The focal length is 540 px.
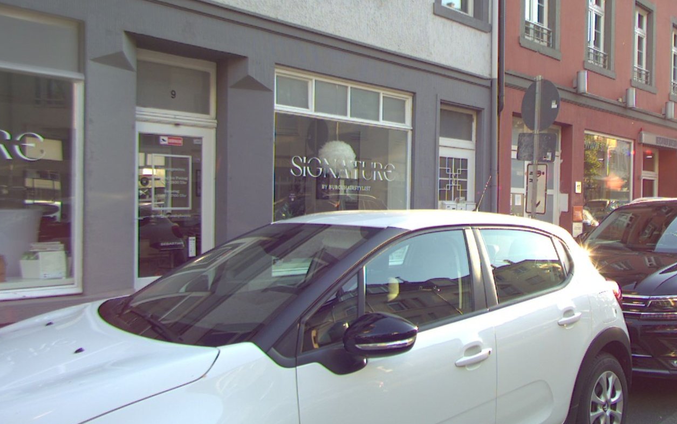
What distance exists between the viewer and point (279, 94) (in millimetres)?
6879

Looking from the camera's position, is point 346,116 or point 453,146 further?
point 453,146

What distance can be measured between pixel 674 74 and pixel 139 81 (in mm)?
13936

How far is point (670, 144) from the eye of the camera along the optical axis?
14.2 metres

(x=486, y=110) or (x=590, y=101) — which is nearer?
(x=486, y=110)

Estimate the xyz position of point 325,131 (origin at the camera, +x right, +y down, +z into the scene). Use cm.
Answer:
(-24, -152, 1059)

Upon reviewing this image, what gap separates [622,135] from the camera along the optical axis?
12.1 m

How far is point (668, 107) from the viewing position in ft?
43.7

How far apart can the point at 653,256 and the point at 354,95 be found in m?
4.71

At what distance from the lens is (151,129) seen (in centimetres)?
641

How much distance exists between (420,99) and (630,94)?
685 centimetres

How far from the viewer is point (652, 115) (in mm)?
12833

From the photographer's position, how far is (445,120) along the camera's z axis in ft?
32.3

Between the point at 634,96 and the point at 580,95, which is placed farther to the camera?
the point at 634,96

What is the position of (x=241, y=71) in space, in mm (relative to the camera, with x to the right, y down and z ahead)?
(-1122, -1592, 6467)

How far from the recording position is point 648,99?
1275cm

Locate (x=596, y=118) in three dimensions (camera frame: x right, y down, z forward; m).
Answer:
(5.71, -2.00, 11.26)

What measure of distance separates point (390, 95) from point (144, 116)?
3405mm

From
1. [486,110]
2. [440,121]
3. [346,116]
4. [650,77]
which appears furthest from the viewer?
[650,77]

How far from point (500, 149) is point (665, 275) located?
5.52 metres

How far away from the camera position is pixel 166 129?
21.4 feet

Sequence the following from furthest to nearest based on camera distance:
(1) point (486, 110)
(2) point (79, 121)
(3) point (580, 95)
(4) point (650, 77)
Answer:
(4) point (650, 77) → (3) point (580, 95) → (1) point (486, 110) → (2) point (79, 121)

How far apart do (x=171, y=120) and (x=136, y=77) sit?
0.57 m
